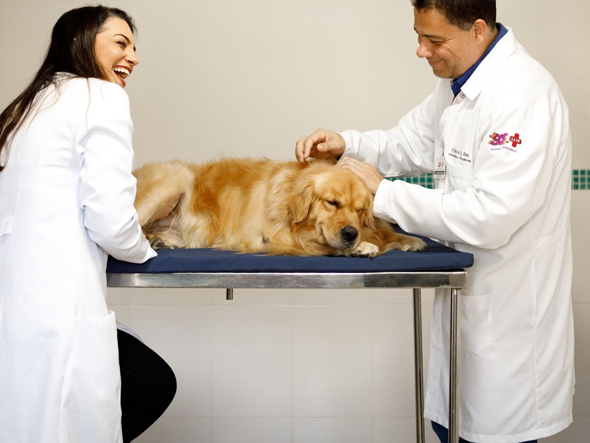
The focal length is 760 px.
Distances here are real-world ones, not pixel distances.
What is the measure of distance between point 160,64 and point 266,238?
1.55m

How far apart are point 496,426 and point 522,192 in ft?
2.54

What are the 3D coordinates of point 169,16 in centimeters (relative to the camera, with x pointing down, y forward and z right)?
(-102, 378, -63)

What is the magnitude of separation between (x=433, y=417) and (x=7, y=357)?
1466mm

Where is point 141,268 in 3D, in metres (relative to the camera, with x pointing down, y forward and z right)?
(0.14, 2.30, -0.46)

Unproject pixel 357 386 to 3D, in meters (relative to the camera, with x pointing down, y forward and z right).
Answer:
(0.85, 3.96, 0.32)

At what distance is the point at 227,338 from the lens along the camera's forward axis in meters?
3.93

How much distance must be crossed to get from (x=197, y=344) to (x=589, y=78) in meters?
2.39

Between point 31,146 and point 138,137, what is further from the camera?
point 138,137

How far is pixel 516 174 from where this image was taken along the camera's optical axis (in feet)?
7.53

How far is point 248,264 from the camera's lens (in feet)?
7.44

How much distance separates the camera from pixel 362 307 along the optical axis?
154 inches

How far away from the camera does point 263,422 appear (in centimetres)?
398

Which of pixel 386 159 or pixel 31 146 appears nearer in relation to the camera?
pixel 31 146

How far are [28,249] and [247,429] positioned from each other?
7.23 ft

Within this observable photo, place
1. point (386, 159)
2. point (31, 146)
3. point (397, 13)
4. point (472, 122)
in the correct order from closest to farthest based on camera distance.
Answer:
1. point (31, 146)
2. point (472, 122)
3. point (386, 159)
4. point (397, 13)

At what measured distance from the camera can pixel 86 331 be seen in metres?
2.11

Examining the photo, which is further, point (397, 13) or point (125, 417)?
point (397, 13)

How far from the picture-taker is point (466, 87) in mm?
2485

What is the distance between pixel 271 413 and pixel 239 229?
5.12ft

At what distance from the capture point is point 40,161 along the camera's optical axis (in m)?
2.09

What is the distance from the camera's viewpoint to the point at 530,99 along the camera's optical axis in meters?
2.37

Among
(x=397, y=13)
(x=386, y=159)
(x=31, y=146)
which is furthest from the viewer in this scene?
(x=397, y=13)
